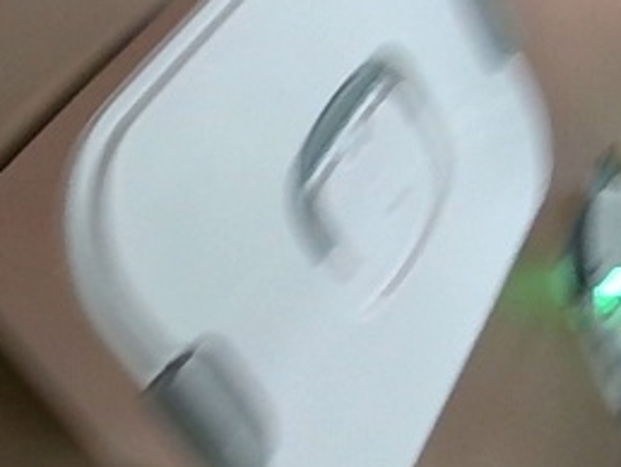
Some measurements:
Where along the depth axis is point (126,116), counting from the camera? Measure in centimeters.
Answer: 34.6cm
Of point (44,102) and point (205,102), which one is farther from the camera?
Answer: Point (44,102)
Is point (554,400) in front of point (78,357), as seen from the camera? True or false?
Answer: False
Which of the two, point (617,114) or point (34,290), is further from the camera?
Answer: Point (617,114)
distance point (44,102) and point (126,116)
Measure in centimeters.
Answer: 17.6cm
